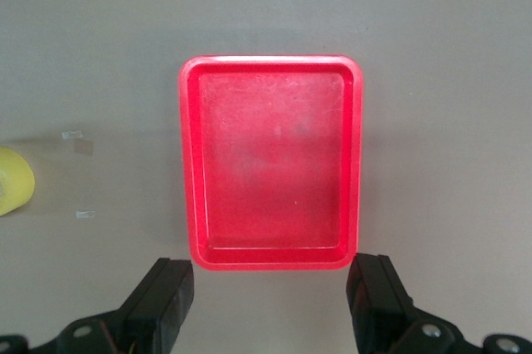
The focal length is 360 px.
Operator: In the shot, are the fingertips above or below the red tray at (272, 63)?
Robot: below
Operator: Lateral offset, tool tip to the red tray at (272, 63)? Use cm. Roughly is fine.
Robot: left: 2
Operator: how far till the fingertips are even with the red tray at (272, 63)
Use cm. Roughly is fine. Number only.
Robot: 36
